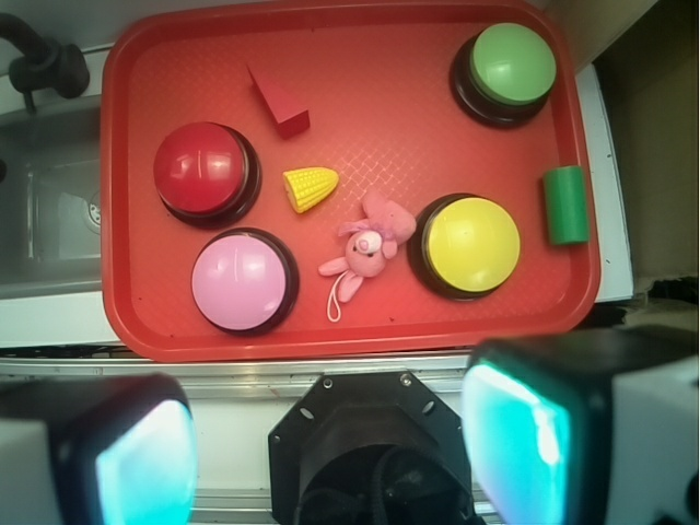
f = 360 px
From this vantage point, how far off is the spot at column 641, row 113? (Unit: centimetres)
29.7 cm

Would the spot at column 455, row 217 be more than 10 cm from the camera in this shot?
yes

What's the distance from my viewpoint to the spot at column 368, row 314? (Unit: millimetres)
293 mm

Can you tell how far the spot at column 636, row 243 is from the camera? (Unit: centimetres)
31.0 cm

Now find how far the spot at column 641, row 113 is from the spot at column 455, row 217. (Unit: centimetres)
21.7 cm

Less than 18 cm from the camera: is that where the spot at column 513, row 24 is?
no

